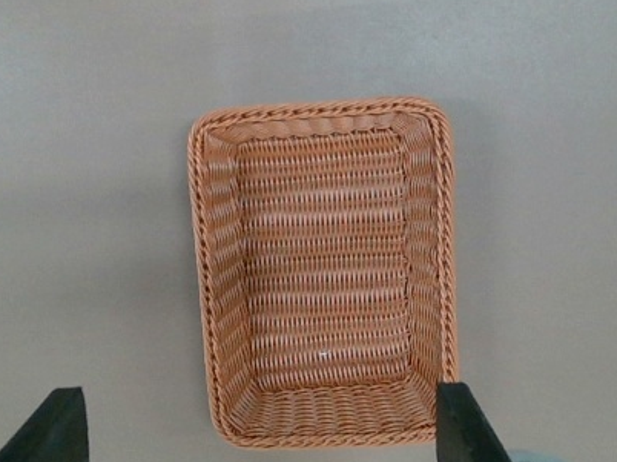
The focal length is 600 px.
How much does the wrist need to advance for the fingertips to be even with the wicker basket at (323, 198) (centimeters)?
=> 44 centimeters.
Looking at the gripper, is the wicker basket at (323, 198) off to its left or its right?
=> Right.
